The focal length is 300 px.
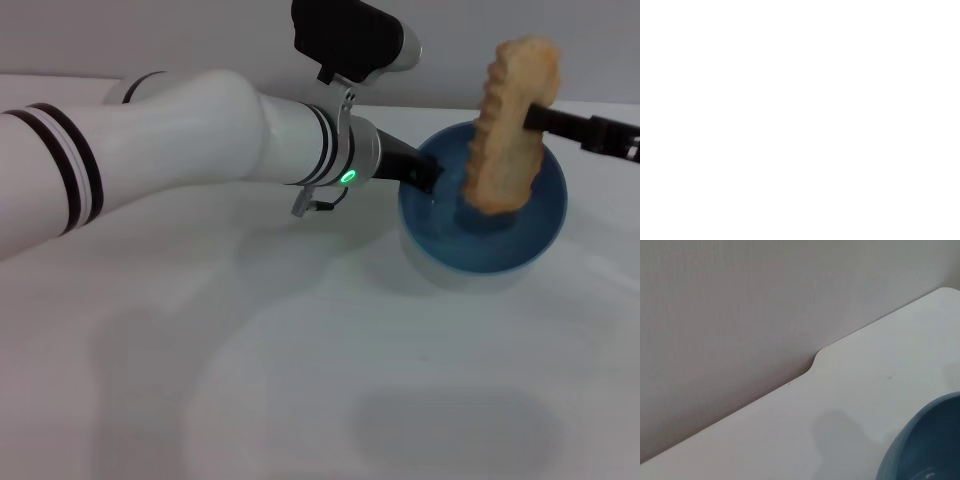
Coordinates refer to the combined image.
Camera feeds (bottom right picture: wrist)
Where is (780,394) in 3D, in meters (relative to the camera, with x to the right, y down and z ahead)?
(-0.020, 0.041, 0.376)

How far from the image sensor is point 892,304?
52.0cm

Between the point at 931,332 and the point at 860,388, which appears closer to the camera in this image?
the point at 860,388

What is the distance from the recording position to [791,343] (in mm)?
389

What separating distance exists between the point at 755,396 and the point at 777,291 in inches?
5.72

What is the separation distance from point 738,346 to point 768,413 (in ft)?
0.279

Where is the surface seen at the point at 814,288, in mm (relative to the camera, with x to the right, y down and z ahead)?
(21, -86, 360)

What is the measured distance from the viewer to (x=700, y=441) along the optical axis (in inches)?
12.59

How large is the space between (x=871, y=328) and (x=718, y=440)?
30.2 centimetres

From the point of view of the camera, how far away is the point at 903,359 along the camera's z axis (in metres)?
0.441

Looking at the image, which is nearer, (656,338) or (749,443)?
(656,338)

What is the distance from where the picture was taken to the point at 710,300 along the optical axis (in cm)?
27.3

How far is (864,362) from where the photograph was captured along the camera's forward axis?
431 mm

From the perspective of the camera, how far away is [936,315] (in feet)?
1.771

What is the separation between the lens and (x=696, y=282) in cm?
25.6

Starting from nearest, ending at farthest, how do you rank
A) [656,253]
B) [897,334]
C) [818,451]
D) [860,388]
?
[656,253]
[818,451]
[860,388]
[897,334]

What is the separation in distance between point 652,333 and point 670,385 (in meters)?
0.062
